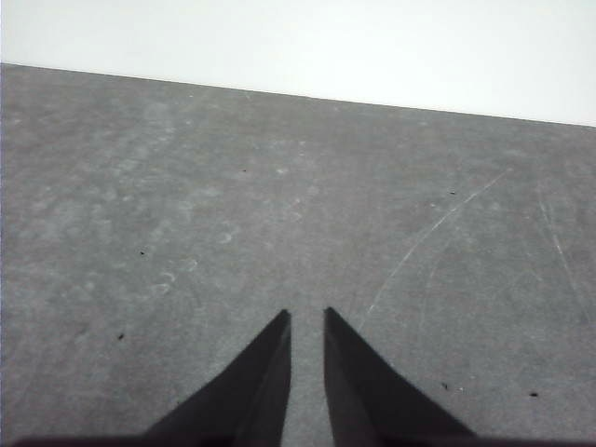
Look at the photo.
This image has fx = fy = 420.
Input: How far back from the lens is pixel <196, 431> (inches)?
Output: Roughly 2.7 inches.
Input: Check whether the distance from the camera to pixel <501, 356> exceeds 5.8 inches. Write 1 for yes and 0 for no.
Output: 1
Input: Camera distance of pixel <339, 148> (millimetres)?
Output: Maybe 533 millimetres.
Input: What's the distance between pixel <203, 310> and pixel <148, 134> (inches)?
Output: Around 12.1 inches.
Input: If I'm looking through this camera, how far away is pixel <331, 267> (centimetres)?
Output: Depth: 33.0 centimetres.
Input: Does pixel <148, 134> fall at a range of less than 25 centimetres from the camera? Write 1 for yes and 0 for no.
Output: 0
